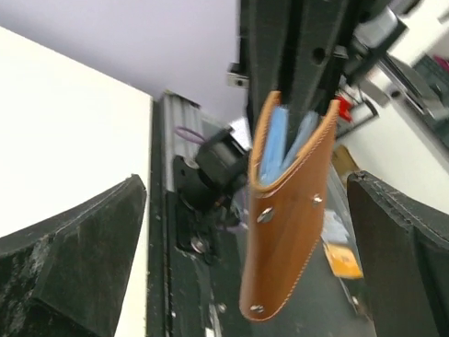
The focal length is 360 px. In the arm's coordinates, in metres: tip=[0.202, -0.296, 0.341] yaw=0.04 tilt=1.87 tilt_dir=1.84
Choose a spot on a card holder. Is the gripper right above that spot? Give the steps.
Card holder: pixel (288, 217)
Going straight down, the gripper lands at: (247, 179)
Error right in the image ≈ 0.024 m
Error up in the image ≈ -0.004 m
Image right, in the arm's axes = (cos(yaw), sin(yaw)) = (cos(0.04), sin(0.04)) = (0.999, 0.040)
Image up, in the arm's axes = (-sin(yaw), cos(yaw)) = (-0.040, 0.999)
Move = error right * image right + error up * image up = 0.024 * (0.999, 0.040) + (-0.004) * (-0.040, 0.999) = (0.024, -0.003) m
New position = tip + move = (0.202, -0.296) + (0.024, -0.003) = (0.226, -0.299) m
Length of the move = sqrt(0.024^2 + (-0.003)^2) = 0.024 m
Lined up (within 0.02 m)? 0.024 >= 0.02, so no
